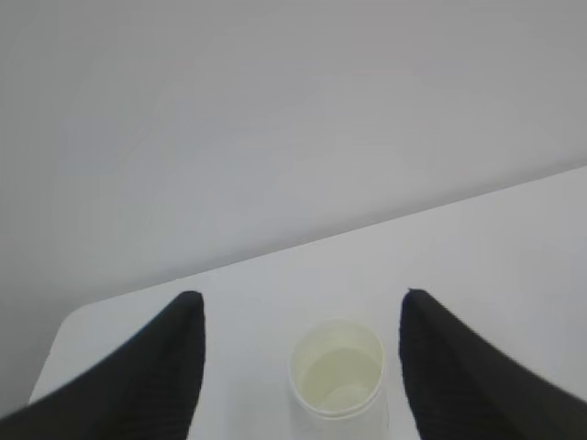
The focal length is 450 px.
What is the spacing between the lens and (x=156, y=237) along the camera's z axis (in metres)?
0.549

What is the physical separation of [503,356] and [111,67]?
16.92 inches

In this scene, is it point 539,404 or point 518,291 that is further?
point 518,291

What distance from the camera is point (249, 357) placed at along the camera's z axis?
43.7 cm

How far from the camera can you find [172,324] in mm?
97

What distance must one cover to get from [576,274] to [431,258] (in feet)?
0.431

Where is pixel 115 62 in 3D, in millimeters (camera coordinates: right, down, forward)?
(-166, -133, 424)

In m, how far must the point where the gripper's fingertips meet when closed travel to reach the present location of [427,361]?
0.034

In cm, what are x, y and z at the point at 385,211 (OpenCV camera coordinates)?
(11.8, 0.8, 57.8)

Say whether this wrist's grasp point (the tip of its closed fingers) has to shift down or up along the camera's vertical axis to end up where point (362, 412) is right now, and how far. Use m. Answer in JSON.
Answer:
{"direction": "down", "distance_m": 0.091}

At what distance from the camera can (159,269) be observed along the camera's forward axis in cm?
57.7

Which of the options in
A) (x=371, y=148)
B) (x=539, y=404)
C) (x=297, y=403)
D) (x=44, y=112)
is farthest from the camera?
(x=371, y=148)

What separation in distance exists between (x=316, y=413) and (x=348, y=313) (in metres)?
0.177

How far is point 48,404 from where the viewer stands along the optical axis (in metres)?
0.071

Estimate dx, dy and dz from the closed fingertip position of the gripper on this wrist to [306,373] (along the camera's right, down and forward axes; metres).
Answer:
(0.007, 0.086, 0.207)

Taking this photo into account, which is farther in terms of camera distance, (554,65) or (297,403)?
(554,65)

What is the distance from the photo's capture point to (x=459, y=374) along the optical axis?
0.268 ft

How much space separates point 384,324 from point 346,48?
27.1 cm

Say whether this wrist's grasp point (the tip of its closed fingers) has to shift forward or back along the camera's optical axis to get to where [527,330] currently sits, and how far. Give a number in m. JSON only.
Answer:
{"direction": "forward", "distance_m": 0.267}

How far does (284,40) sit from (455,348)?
1.297ft

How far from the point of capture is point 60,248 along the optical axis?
0.537 m

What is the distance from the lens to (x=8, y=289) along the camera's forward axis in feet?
1.832

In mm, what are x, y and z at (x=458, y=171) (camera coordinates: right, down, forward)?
(203, -41, 559)

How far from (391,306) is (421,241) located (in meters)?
0.105

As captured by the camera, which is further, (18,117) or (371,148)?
(371,148)

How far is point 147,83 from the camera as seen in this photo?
43.9 cm

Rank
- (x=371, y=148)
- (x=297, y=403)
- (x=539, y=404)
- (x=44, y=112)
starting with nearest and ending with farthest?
(x=539, y=404) → (x=297, y=403) → (x=44, y=112) → (x=371, y=148)
